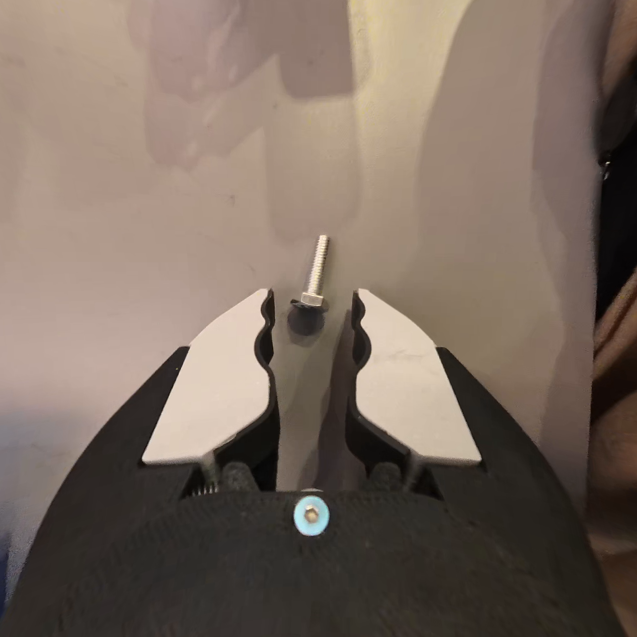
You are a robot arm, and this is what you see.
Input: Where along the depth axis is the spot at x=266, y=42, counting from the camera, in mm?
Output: 148 mm, roughly.
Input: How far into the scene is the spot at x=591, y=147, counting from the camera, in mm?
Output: Close to 166 mm.
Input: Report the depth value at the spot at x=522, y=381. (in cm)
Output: Approximately 16.0 cm.
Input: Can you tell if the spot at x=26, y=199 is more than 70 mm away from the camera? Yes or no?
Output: yes
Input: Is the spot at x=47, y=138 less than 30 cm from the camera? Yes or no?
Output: yes
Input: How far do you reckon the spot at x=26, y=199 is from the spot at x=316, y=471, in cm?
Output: Roughly 19.5 cm in a straight line.
